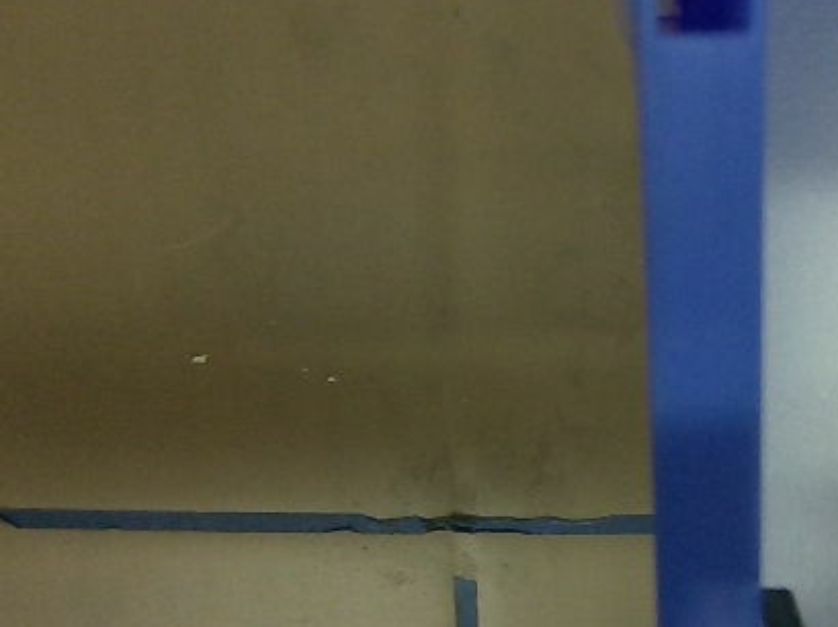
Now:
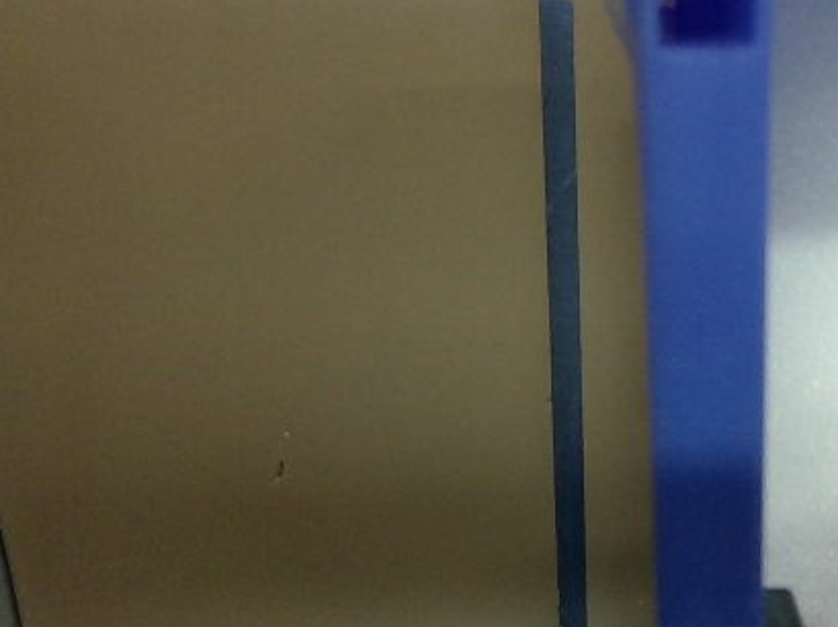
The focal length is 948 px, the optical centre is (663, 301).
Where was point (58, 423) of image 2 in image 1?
out of view
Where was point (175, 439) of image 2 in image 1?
out of view
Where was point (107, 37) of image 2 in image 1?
out of view
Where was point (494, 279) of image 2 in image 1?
out of view
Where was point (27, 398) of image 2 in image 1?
out of view
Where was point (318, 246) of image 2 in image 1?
out of view
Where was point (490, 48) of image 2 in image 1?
out of view
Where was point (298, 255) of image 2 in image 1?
out of view
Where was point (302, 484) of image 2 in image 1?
out of view
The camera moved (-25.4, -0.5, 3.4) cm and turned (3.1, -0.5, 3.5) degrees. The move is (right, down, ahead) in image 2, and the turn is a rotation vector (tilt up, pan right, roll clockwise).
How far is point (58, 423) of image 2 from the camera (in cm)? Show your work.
In image 1: out of view, so can't triangulate
Depth by eye ~ 30.9 cm
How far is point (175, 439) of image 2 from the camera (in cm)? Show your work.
In image 1: out of view, so can't triangulate
Depth by eye ~ 31.2 cm
